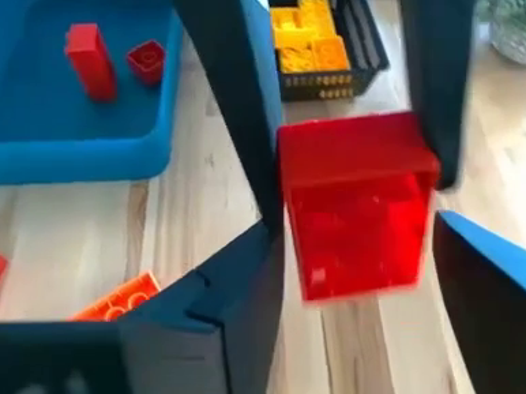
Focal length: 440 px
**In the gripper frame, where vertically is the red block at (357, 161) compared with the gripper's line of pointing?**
0.9 inches up

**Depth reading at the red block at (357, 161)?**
3.6 inches

